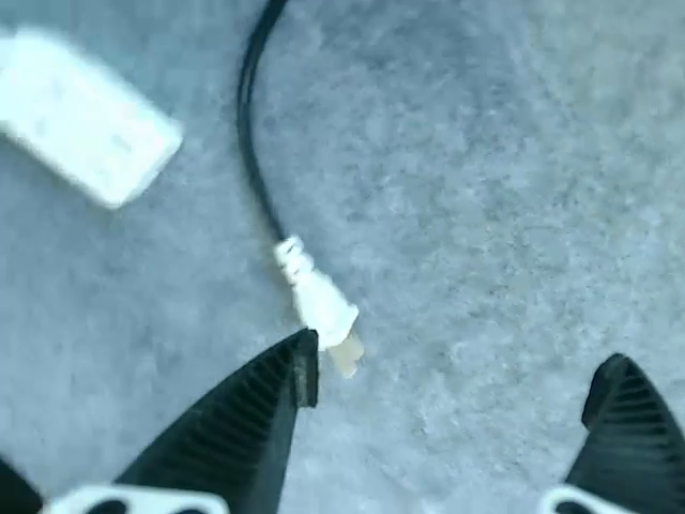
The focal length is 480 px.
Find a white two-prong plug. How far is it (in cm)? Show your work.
Pixel: (318, 305)
Endpoints: (301, 318), (341, 293)
Size in pixels = √((341 - 301)² + (318 - 293)²) = 47 px
Actual size ≈ 1.7 cm
Depth = focal length × actual size / size in pixels = 480 × 1.7 / 47 = 17.4 cm
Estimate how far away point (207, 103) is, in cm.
15.4
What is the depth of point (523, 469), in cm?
21.2
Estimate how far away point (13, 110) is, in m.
0.138
